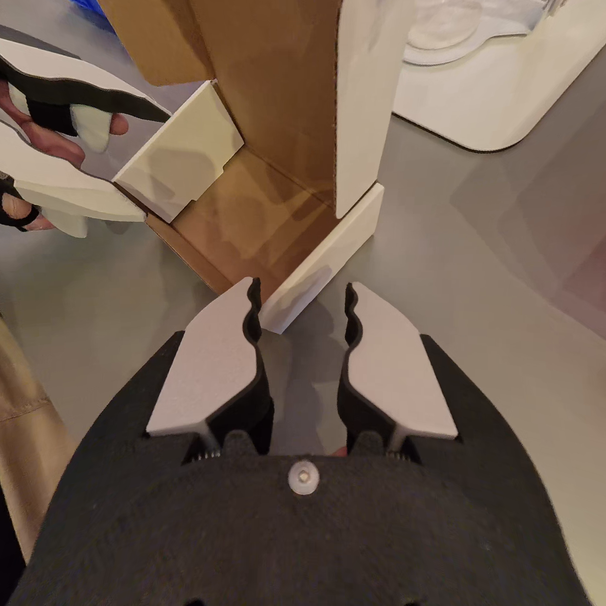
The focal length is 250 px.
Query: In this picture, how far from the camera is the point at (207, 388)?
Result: roughly 7.0 centimetres
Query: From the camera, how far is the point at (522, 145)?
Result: roughly 18.3 centimetres
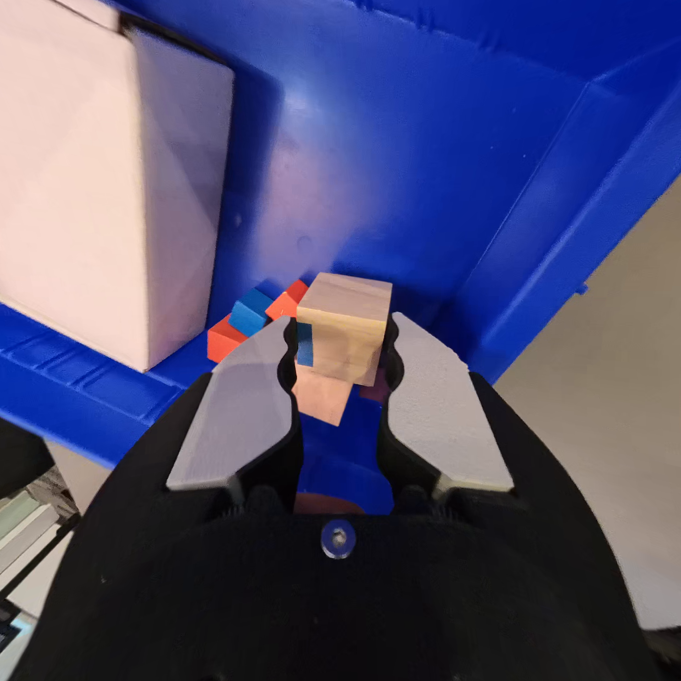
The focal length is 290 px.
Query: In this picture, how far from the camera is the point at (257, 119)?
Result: roughly 13.2 centimetres
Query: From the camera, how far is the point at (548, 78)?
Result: roughly 10.0 centimetres
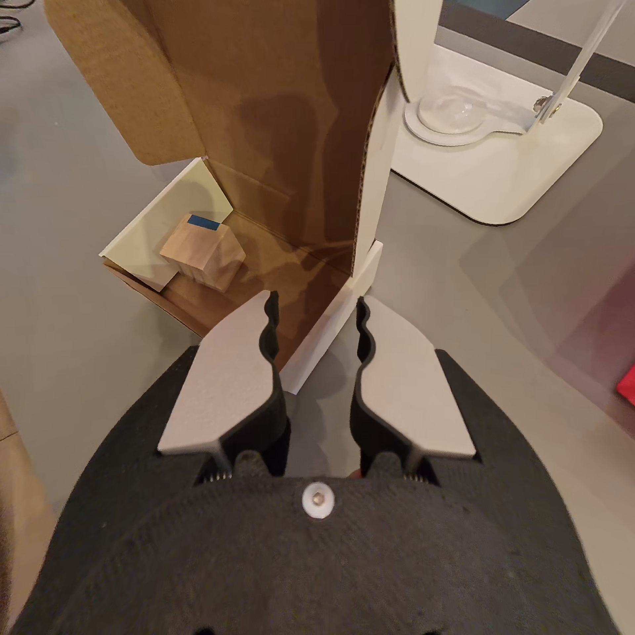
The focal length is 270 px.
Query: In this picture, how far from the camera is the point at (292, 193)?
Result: roughly 17.3 centimetres
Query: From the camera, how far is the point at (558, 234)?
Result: roughly 21.0 centimetres
